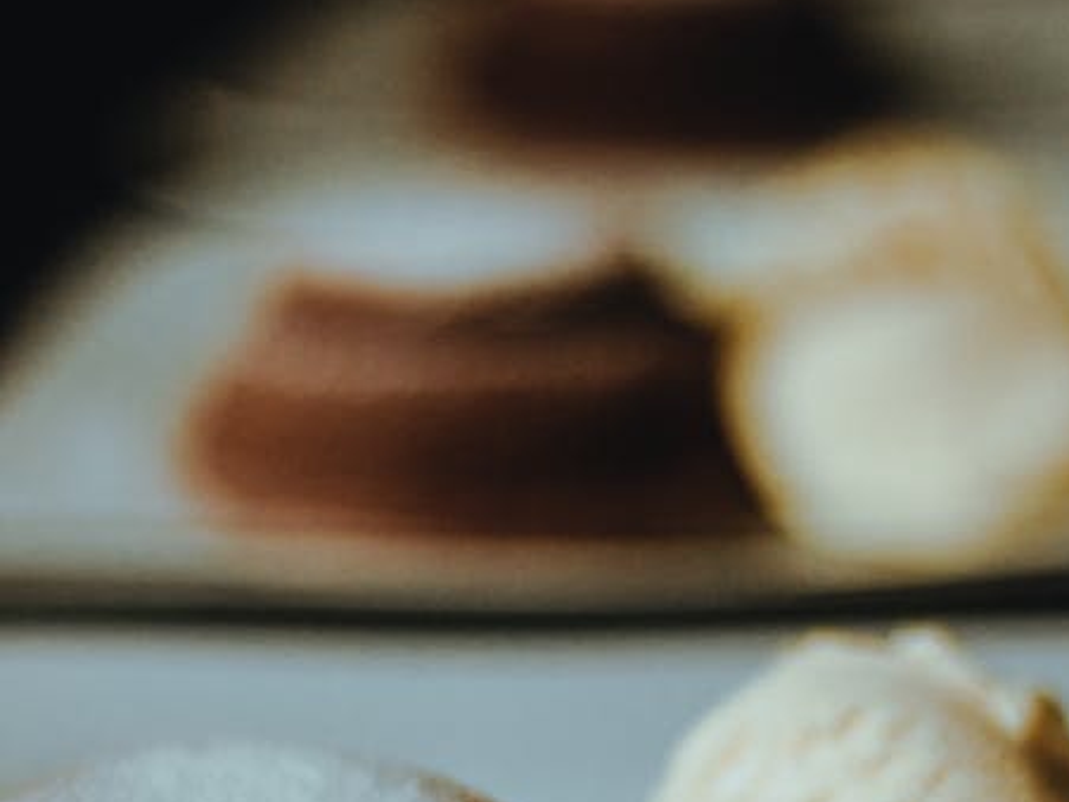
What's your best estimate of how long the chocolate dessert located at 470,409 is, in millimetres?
Measured along its longest side, the chocolate dessert located at 470,409 is about 74 mm.
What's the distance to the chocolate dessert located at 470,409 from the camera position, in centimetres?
From the lens, the chocolate dessert located at 470,409 is about 48.0 cm away.
